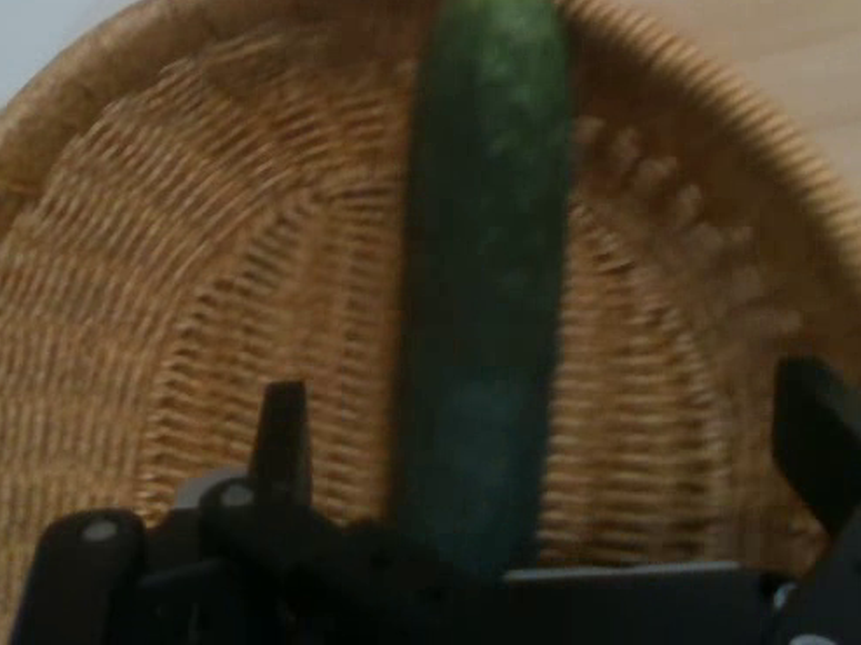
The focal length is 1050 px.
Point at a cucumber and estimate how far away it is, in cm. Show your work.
Location: (490, 246)
Edges: (406, 258), (561, 267)
Size in pixels = √((561 - 406)² + (267 - 258)²) = 155 px
Actual size ≈ 3.5 cm
Distance = focal length · actual size / size in pixels = 1050 · 3.5 / 155 = 23.7 cm
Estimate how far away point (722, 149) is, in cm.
23.4
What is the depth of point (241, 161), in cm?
32.5
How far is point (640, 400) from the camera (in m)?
0.28
